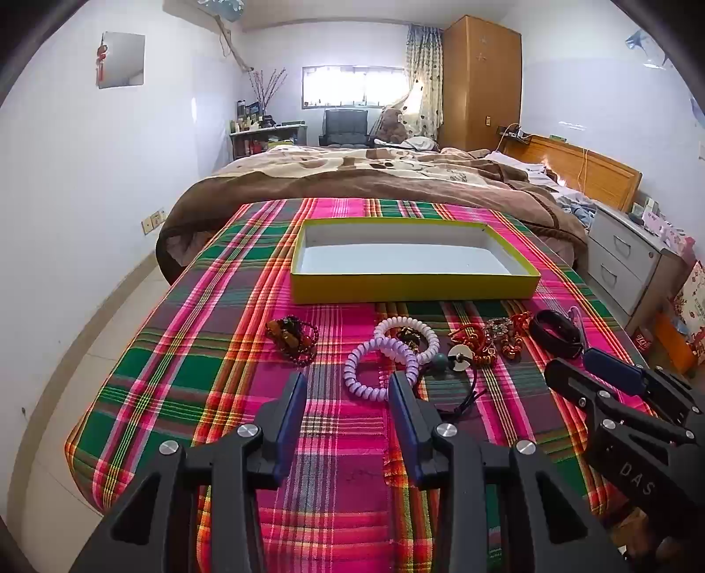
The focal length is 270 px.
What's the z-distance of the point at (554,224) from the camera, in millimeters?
798
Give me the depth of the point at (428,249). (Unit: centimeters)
35.7
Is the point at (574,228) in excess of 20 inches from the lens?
Yes
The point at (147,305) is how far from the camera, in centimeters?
109.2
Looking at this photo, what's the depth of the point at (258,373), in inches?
7.7
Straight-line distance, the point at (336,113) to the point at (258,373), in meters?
3.029
